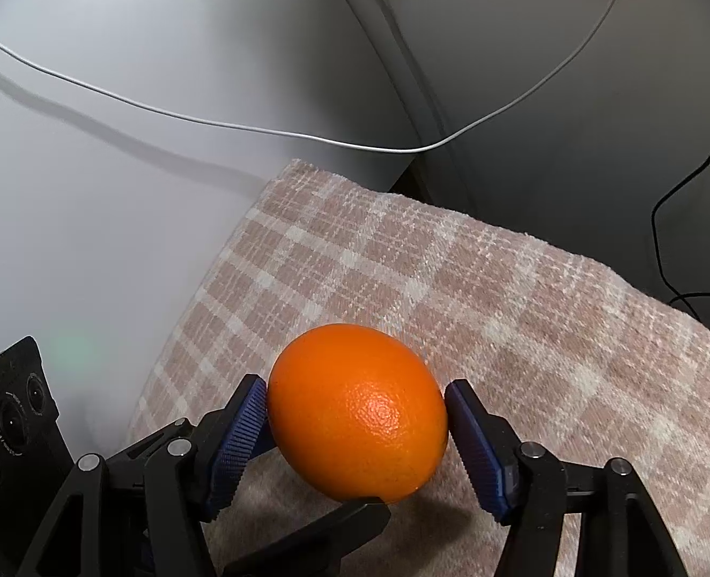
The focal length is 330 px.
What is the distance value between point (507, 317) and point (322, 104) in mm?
242

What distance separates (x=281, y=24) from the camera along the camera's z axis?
200mm

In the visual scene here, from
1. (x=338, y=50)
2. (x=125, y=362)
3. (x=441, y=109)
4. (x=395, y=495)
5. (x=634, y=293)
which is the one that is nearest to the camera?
(x=395, y=495)

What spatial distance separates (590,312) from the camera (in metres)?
0.121

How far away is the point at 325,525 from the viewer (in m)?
0.074

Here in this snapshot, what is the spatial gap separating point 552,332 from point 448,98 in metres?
0.260

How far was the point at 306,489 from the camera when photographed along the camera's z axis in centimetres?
14.7

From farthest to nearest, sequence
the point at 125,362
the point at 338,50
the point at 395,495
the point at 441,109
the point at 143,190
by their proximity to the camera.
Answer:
1. the point at 441,109
2. the point at 338,50
3. the point at 125,362
4. the point at 143,190
5. the point at 395,495

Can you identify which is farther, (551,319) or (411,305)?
(411,305)

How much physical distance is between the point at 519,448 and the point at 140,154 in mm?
258

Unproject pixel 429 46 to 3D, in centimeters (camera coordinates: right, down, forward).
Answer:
(6.7, -21.9, 23.4)

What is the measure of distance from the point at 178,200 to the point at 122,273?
69 mm

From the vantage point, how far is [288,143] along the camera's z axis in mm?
263

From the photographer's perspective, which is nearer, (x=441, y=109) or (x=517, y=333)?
(x=517, y=333)

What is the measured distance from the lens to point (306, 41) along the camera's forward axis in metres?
0.224

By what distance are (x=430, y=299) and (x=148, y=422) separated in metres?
0.242

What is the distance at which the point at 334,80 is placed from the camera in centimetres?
26.2

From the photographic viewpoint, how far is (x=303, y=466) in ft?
0.315

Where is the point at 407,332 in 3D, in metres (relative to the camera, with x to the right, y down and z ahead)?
(0.026, 0.021, 0.161)

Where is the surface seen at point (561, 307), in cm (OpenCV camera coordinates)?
(9.4, 0.8, 12.9)

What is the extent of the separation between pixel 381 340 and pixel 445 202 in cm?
39.9

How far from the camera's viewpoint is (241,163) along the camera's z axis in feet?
0.793

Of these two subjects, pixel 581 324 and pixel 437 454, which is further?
pixel 581 324
